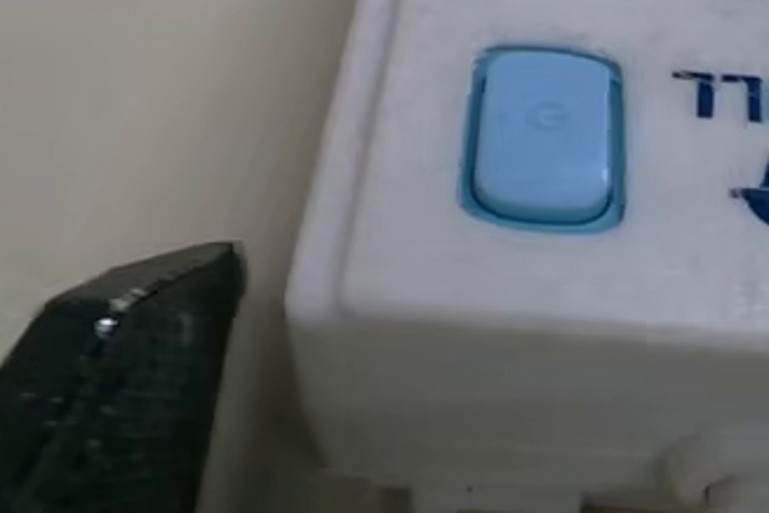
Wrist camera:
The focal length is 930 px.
> open gripper how much for the blue switch at (546,104) in m?
approx. 0.013m
> What's the length of the vector from the charger at (650,241) to the blue switch at (546,104) in m?
approx. 0.015m
> the depth at the blue switch at (546,104) in m?
approx. 0.077m
